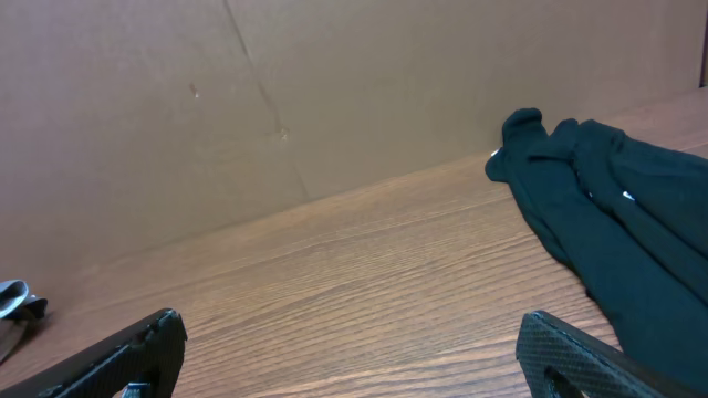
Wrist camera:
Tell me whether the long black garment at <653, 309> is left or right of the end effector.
Right.

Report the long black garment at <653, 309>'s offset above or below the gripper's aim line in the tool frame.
Down by 10.5 centimetres.

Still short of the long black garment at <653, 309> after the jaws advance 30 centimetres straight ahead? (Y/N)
N.

